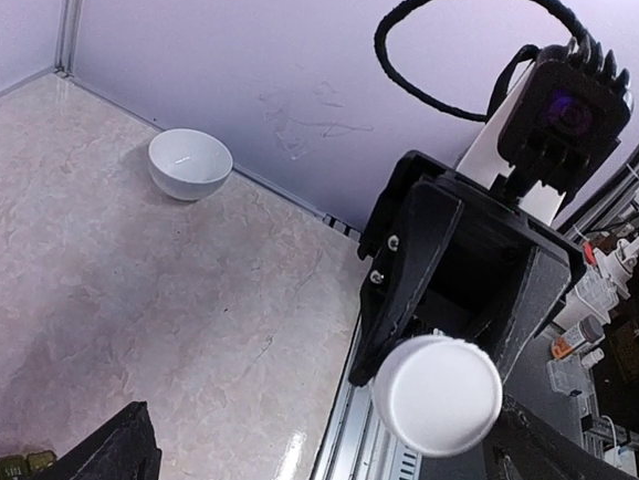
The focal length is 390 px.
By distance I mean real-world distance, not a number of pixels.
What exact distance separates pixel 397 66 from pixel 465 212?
45.5 centimetres

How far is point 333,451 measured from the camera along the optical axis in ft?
1.266

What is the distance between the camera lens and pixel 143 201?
0.500 m

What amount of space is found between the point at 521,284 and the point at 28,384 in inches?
16.06

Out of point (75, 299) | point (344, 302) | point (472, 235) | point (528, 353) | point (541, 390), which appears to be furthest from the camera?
point (528, 353)

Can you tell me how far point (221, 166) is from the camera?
21.09 inches

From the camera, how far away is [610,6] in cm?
37.1

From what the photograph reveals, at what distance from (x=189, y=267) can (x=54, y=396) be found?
0.750 ft

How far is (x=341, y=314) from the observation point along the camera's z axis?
1.716ft

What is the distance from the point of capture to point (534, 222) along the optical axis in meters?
0.155

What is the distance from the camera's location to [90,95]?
58.8cm

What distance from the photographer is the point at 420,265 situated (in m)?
0.125

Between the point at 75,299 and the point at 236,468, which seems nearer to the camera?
the point at 236,468

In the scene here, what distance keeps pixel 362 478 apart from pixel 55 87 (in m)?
0.777

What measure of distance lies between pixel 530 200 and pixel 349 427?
0.352 metres

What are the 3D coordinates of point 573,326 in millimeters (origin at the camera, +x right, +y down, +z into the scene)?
(545, 188, 705)

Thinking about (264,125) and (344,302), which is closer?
(344,302)

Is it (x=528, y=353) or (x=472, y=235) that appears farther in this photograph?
(x=528, y=353)

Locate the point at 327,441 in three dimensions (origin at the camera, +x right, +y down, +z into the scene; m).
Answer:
(0.010, 0.223, 0.393)

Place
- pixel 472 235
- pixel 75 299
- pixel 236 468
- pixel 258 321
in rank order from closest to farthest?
1. pixel 472 235
2. pixel 236 468
3. pixel 75 299
4. pixel 258 321

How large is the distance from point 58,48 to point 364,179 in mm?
675

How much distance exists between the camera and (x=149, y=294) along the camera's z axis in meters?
0.418

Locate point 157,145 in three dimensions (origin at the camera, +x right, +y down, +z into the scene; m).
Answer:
(-0.223, -0.130, 0.497)
